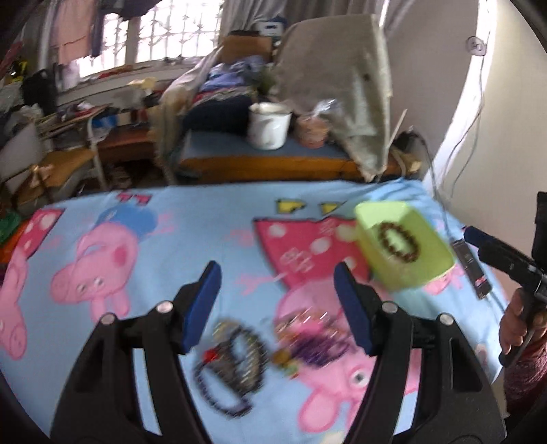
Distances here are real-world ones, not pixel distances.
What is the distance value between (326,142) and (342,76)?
7.40 inches

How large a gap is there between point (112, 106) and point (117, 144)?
0.54 metres

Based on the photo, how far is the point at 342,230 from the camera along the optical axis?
1.152ft

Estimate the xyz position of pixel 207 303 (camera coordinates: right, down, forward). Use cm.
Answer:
(-3.3, 4.2, 8.9)

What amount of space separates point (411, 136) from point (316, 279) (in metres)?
0.55

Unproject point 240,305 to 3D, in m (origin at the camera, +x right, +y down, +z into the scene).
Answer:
(-0.043, 0.105, 0.228)

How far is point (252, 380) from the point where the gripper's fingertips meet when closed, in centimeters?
13.7

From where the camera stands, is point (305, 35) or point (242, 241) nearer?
point (242, 241)

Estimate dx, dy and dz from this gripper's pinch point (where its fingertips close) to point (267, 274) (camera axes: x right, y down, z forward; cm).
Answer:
(-1.2, 4.2, 13.7)

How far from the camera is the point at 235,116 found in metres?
0.45

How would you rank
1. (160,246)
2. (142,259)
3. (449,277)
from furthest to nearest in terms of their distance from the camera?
(449,277)
(160,246)
(142,259)

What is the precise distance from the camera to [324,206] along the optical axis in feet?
1.33

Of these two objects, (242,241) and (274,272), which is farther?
(242,241)

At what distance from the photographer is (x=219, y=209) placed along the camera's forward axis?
1.131 feet

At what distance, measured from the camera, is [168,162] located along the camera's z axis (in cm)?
100.2

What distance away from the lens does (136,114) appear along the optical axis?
126.6 centimetres

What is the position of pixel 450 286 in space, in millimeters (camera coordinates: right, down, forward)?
(331, 135, 285)

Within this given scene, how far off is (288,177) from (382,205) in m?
0.22

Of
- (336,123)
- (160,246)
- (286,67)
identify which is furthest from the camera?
(286,67)

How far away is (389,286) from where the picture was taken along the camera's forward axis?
0.26m

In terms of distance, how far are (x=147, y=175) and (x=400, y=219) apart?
1.63 m

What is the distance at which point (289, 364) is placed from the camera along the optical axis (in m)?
0.18

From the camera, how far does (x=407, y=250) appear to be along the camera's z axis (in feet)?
1.10

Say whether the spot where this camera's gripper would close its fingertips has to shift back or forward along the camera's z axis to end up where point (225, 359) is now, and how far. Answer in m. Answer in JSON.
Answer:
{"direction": "forward", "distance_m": 0.045}

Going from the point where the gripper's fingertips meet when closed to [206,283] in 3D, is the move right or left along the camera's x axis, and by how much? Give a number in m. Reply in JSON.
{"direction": "left", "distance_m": 0.034}

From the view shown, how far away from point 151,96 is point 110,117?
0.77 metres

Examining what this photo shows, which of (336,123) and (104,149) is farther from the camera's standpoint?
(104,149)
